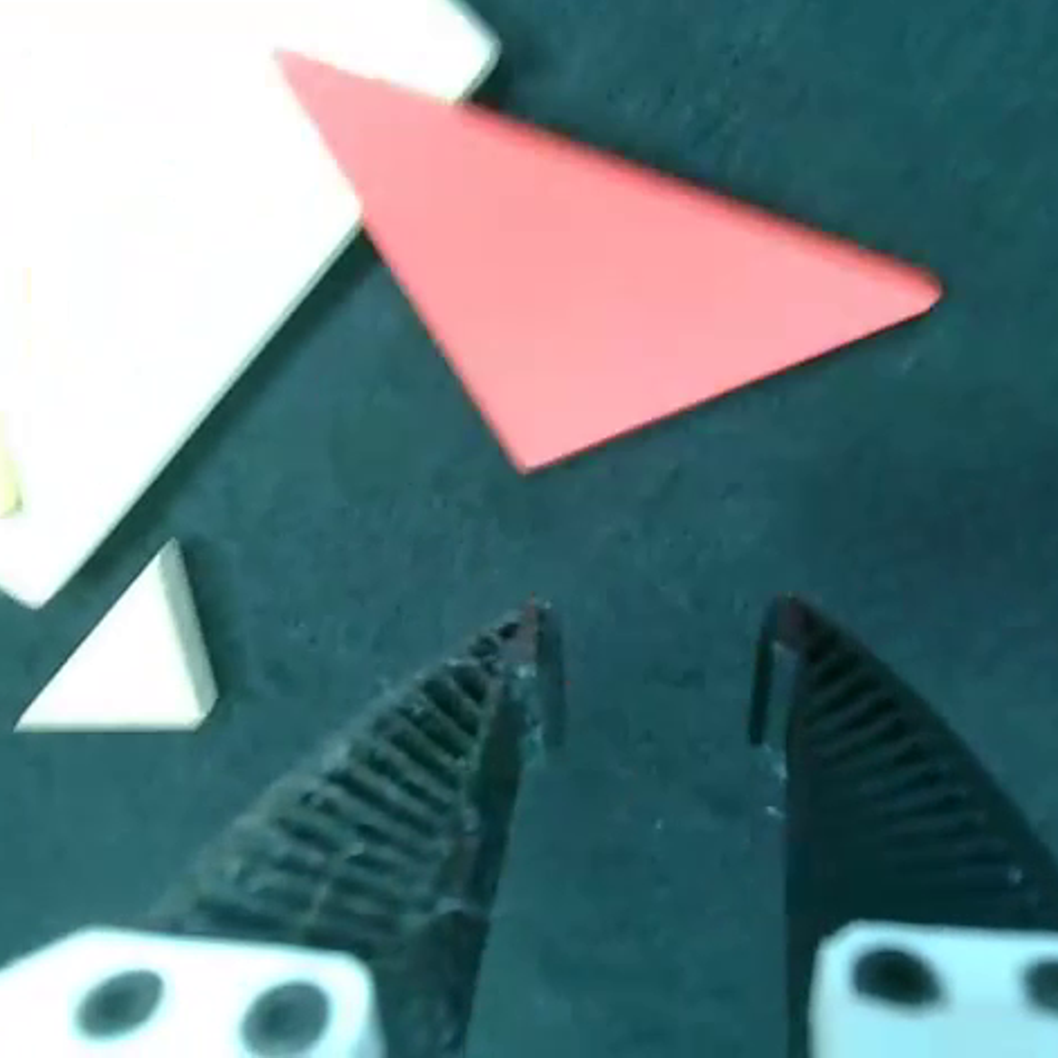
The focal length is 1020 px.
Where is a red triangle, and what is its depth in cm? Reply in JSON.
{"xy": [600, 295], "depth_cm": 15.8}
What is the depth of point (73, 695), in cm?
18.7
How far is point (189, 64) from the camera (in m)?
0.143
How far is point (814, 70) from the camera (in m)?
0.144
